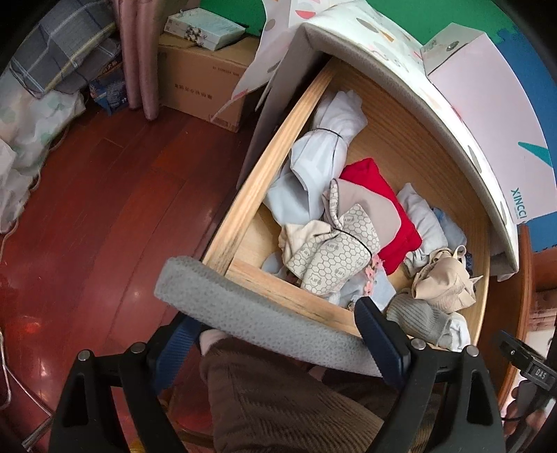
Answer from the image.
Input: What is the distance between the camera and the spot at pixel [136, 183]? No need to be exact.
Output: 0.45 m
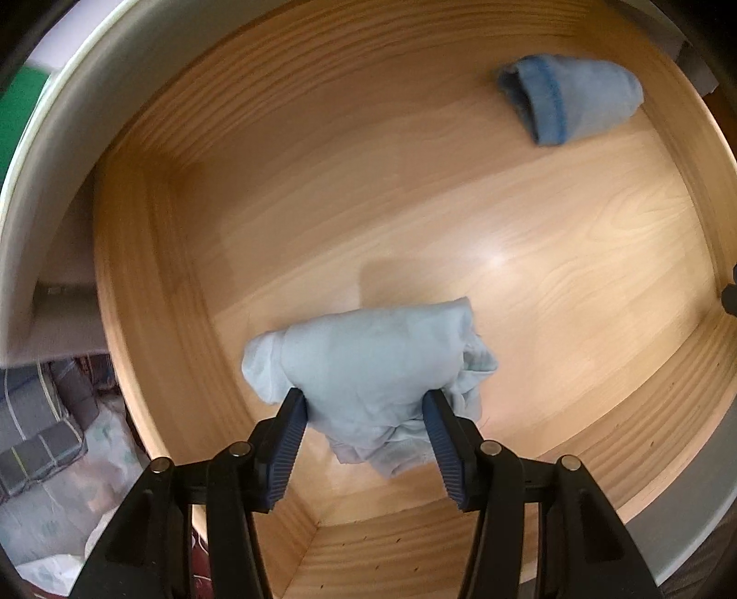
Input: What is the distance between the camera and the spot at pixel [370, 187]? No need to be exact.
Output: 0.15 m
